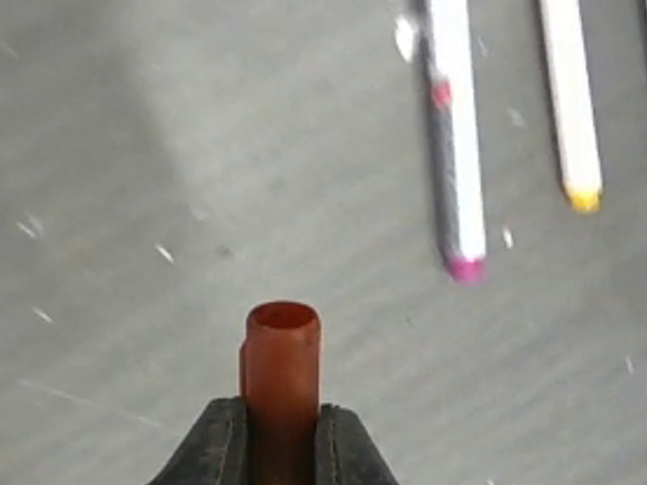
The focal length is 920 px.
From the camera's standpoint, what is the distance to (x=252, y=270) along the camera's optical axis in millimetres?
240

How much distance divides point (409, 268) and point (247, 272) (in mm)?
45

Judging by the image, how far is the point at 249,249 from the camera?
0.781ft

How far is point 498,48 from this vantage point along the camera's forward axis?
24.3 cm

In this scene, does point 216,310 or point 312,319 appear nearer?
point 312,319

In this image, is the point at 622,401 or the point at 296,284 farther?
the point at 622,401

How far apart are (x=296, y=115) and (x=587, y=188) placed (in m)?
0.082

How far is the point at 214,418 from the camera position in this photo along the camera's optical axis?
0.134 m

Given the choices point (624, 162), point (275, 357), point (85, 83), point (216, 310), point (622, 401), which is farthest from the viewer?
point (622, 401)

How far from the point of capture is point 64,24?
21.2 cm

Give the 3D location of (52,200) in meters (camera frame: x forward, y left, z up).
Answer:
(0.221, 0.065, 0.010)

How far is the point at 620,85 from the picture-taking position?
255mm

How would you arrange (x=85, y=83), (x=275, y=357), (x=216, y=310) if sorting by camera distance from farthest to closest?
(x=216, y=310) > (x=85, y=83) > (x=275, y=357)

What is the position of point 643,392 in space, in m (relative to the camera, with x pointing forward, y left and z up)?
(0.285, -0.099, -0.047)

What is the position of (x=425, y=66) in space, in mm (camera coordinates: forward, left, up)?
(239, -26, 44)

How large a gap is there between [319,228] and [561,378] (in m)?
0.091

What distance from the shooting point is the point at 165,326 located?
0.778 feet

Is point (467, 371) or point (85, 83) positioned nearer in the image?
point (85, 83)

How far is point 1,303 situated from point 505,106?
0.456ft

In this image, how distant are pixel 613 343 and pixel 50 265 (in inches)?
6.48

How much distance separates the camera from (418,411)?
0.264 m

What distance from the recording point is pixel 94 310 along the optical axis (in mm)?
231
